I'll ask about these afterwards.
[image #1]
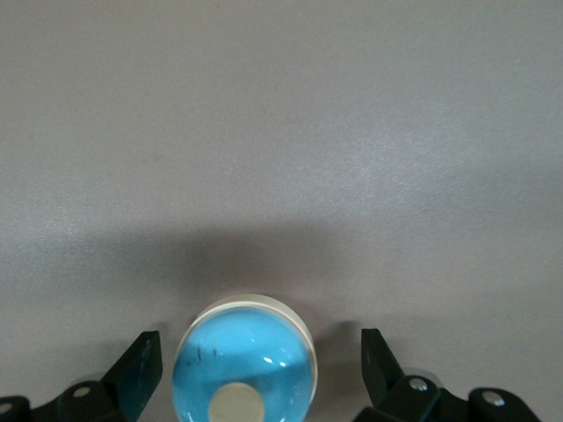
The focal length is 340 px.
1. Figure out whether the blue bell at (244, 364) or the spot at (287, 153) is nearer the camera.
I'd say the blue bell at (244, 364).
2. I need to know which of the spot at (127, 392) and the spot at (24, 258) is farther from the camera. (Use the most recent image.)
The spot at (24, 258) sits farther back.
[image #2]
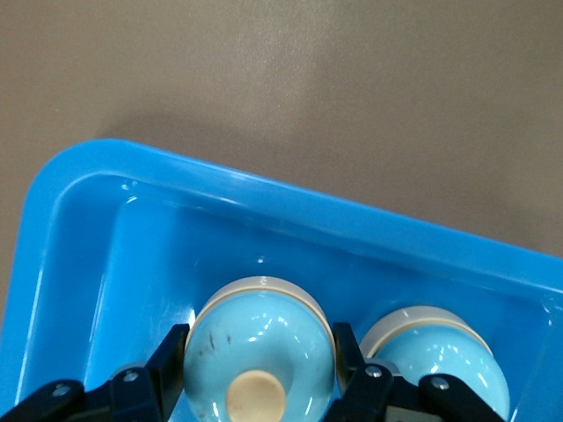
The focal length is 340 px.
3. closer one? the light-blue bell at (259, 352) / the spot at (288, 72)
The light-blue bell at (259, 352) is nearer the lens.
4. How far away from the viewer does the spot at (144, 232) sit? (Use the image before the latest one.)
Roughly 163 mm.
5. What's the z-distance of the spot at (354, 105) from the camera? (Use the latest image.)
Close to 157 mm.
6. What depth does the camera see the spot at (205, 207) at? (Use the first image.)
162 mm, roughly.
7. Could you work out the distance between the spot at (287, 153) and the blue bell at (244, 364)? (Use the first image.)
Looks like 93 mm.
